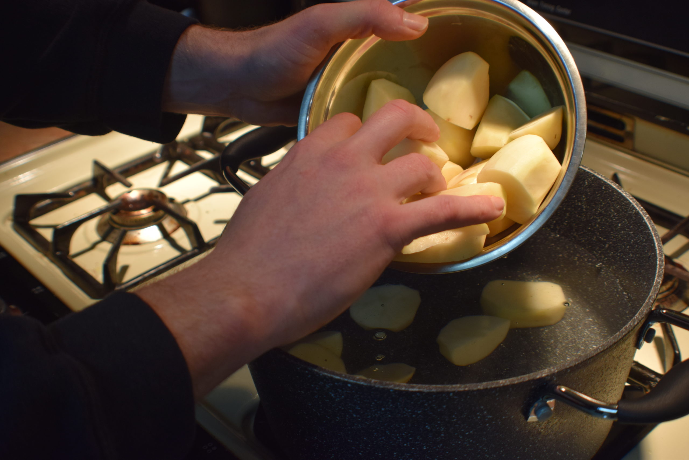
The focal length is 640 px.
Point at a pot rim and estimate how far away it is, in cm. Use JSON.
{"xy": [530, 376], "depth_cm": 40.2}
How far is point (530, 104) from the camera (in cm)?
59.4
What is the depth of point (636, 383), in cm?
56.5
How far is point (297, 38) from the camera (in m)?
0.588
